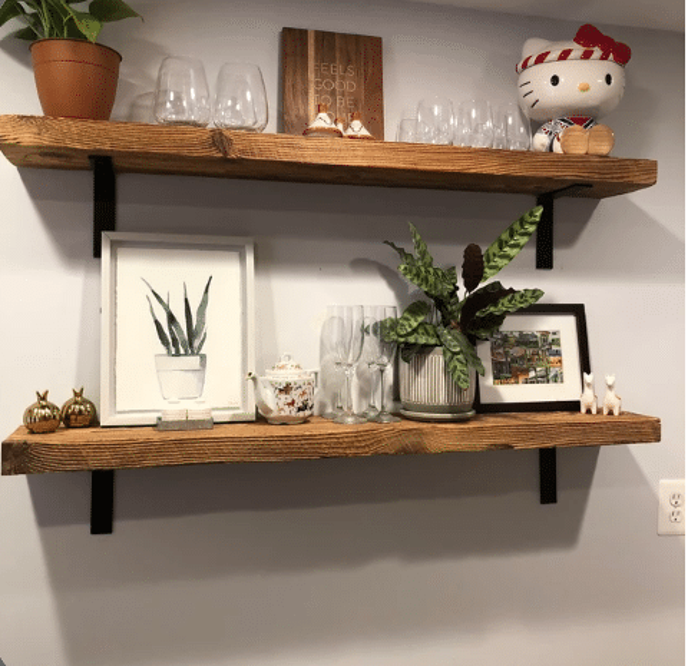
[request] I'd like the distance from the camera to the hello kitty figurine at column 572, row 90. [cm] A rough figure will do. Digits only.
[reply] 208
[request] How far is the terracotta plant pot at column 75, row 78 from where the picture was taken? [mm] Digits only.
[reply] 1860
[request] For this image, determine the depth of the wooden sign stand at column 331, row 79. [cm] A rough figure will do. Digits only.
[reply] 211
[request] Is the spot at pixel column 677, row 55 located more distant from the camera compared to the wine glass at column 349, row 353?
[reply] Yes
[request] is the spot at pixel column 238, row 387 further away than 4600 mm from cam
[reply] No
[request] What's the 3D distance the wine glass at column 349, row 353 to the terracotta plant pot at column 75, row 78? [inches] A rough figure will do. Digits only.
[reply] 27
